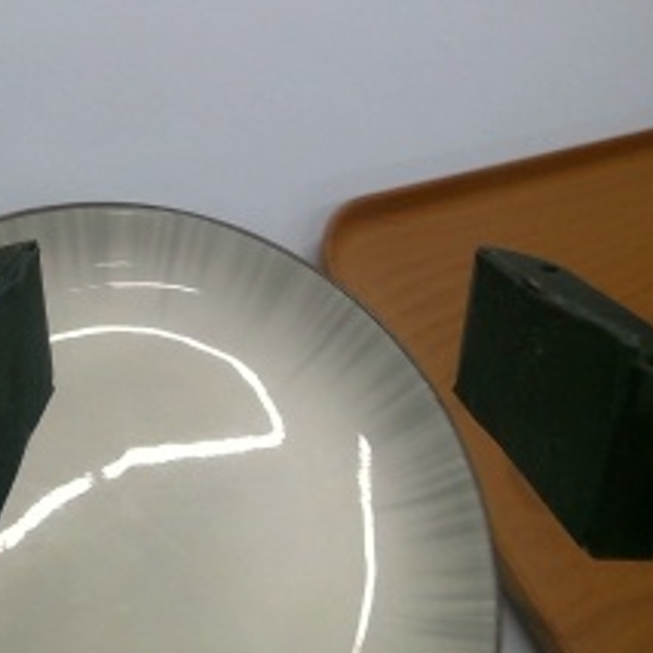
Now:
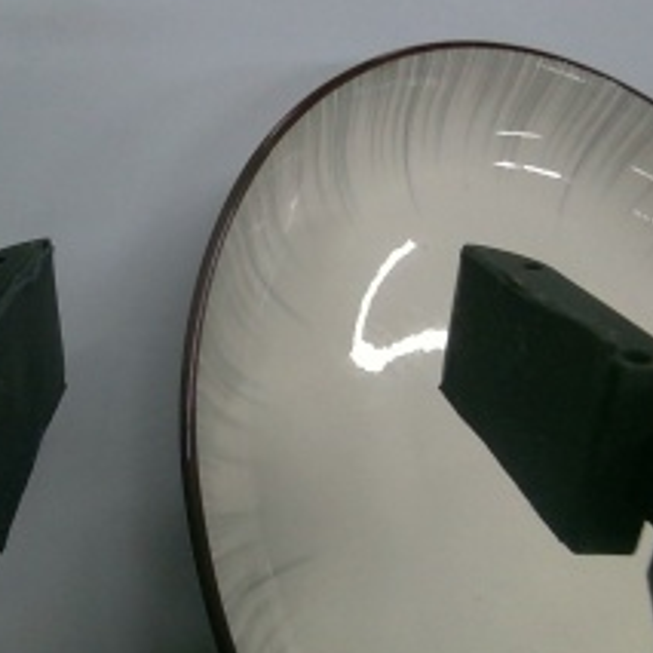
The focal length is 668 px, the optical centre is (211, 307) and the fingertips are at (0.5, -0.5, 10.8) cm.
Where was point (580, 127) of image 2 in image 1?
[155, 247]
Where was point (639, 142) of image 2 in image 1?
[207, 248]
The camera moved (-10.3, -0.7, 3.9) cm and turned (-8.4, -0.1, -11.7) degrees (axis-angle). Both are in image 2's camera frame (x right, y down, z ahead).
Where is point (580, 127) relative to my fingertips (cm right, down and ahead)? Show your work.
In image 1: (155, 247)
Lens distortion: small
Corrected for the turn = (155, 247) rotated by (8.4, 0.1, 11.7) degrees = (179, 137)
Parallax in x = 179 - 580 = -401 px
Pixels from centre = 179 - 211 = -32 px
Depth = (focal length · move right - pixels from centre · move ahead) / parallax = (668 · (-10.3) - (-32) · 3.9) / (-401) = (-6880.4 - (-124.8)) / (-401) = -6755.6 / (-401) = 16.8 cm
Right of the camera = (x - centre x) · depth / focal length = (580 - 211) · 16.8 / 668 = 9.3 cm
Down from the camera = (y - centre y) · depth / focal length = (127 - 307) · 16.8 / 668 = -4.5 cm
From the fingertips = (right, down, depth) - fingertips = (9.3, -4.5, 16.8) - (0.5, -0.5, 10.8) = (8.8, -4.0, 6.0) cm
Would closing now pinch that exact spot? no
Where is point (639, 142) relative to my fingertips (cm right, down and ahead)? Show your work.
In image 1: (207, 248)
Lens distortion: small
Corrected for the turn = (207, 248) rotated by (8.4, 0.1, 11.7) degrees = (231, 149)
Parallax in x = 231 - 639 = -408 px
Pixels from centre = 231 - 211 = 20 px
Depth = (focal length · move right - pixels from centre · move ahead) / parallax = (668 · (-10.3) - 20 · 3.9) / (-408) = (-6880.4 - 78) / (-408) = -6958.4 / (-408) = 17.1 cm
Right of the camera ≈ 11.1 cm
Down from the camera ≈ -4.3 cm
From the fingertips = (right, down, depth) - fingertips = (11.1, -4.3, 17.1) - (0.5, -0.5, 10.8) = (10.6, -3.8, 6.3) cm
Would closing now pinch that exact spot? no
